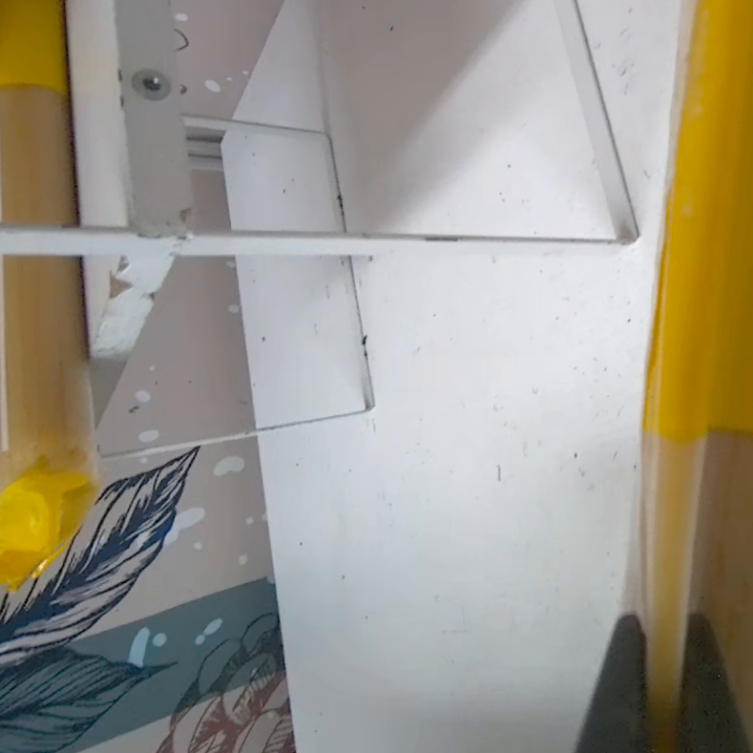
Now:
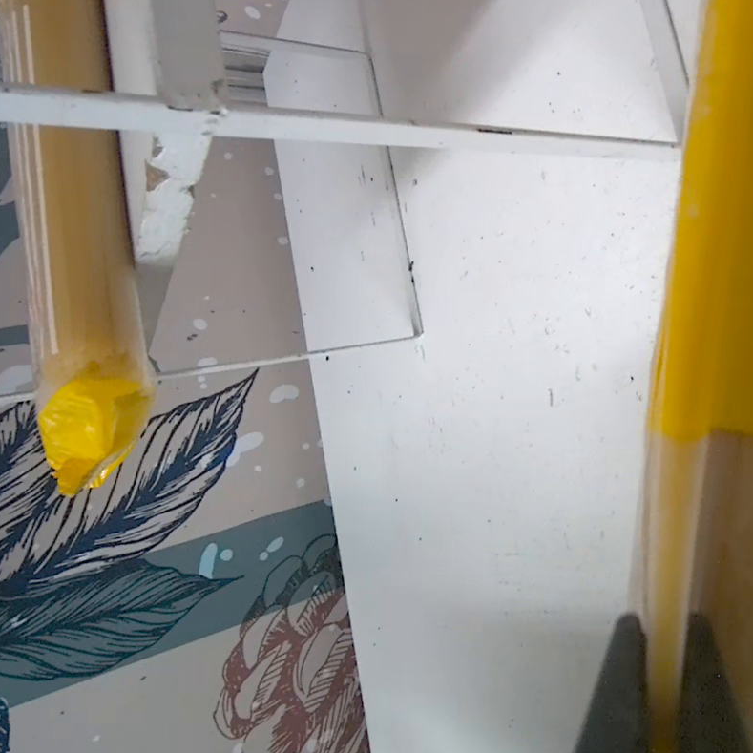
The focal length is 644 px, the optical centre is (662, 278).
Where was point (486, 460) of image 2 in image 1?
[435, 535]
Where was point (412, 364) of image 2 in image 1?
[363, 437]
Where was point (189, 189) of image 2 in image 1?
[150, 295]
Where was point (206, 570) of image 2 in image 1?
[136, 657]
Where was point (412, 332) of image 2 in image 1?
[364, 406]
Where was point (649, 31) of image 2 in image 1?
[590, 135]
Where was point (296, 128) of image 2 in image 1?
[256, 246]
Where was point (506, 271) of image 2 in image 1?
[457, 348]
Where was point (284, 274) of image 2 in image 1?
[234, 343]
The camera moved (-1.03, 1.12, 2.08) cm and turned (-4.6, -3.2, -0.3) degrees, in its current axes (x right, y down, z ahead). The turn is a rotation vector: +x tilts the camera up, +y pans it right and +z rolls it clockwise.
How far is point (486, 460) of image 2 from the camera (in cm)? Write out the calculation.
In image 1: (435, 535)
Lens distortion: small, but non-square pixels can throw off triangulation
Depth by eye ≈ 39.0 cm
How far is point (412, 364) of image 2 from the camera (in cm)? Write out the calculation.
In image 1: (363, 437)
Lens distortion: small, but non-square pixels can throw off triangulation
Depth by eye ≈ 46.2 cm
